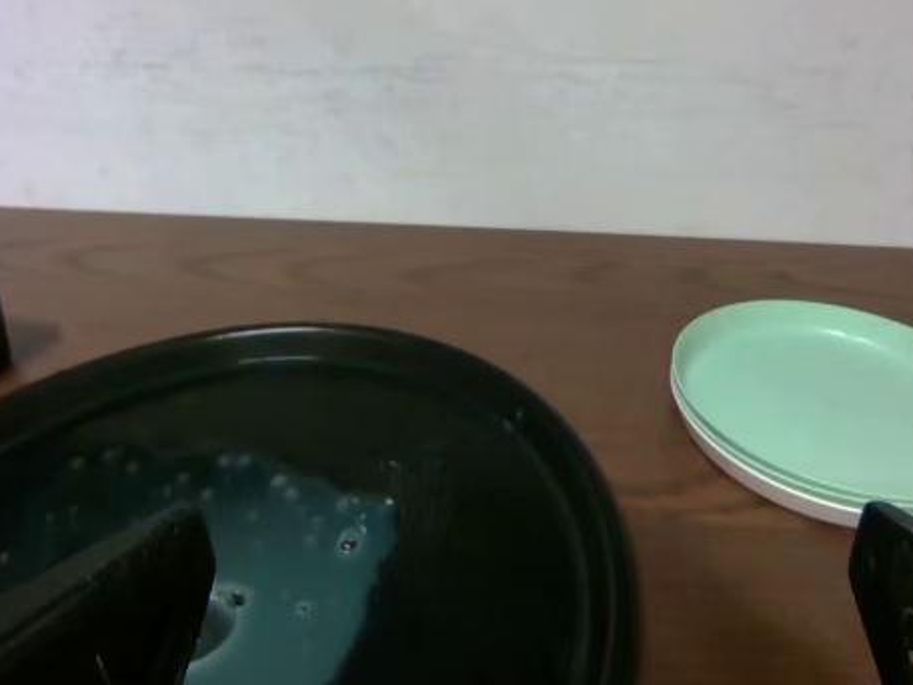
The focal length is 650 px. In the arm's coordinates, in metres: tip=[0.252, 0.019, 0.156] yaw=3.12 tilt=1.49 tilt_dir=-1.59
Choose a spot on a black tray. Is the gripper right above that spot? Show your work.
Black tray: pixel (373, 411)
Going straight down, the gripper lands: below the picture
Gap right in the picture ≈ -0.090 m
Gap up in the picture ≈ 0.239 m
Picture right, in the arm's axes = (cos(yaw), sin(yaw)) = (cos(3.12), sin(3.12)) = (-1.000, 0.022)
Picture up, in the arm's axes = (-sin(yaw), cos(yaw)) = (-0.022, -1.000)
Move = gap right * picture right + gap up * picture up = -0.090 * (-1.000, 0.022) + 0.239 * (-0.022, -1.000) = (0.085, -0.241) m
Goal = tip + move = (0.252, 0.019) + (0.085, -0.241) = (0.337, -0.222) m
Distance to move = sqrt(0.085^2 + (-0.241)^2) = 0.256 m
Lined up (within 0.02 m)? 0.256 >= 0.02, so no
